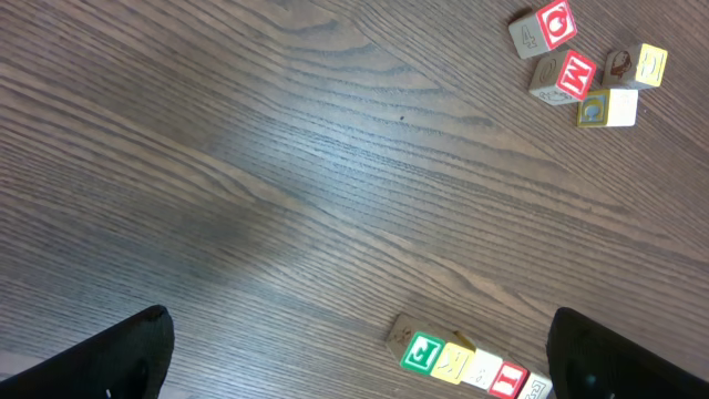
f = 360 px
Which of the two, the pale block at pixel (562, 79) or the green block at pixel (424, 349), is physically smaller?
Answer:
The green block.
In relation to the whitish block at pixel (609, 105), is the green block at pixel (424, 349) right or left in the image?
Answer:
Left.
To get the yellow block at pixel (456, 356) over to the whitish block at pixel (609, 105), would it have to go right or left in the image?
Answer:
Right.
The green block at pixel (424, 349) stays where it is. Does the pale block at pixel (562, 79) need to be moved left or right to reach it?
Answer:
Left.
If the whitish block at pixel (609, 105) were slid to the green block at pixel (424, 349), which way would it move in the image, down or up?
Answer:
Down.
